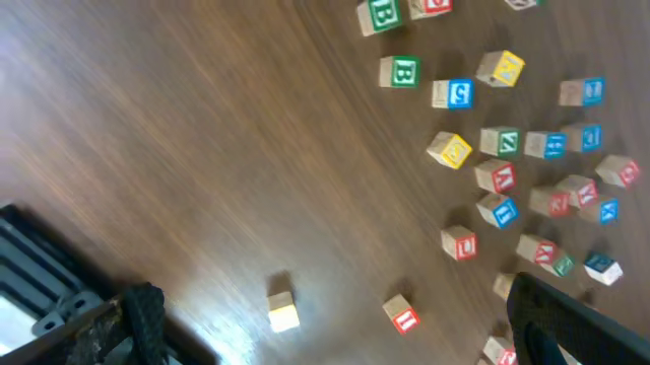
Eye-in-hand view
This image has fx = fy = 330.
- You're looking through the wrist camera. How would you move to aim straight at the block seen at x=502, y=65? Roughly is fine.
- 0.19 m right, then 0.03 m up
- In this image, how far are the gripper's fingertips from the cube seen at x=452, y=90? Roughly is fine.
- about 0.32 m
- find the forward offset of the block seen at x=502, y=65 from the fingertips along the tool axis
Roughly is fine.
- about 0.31 m
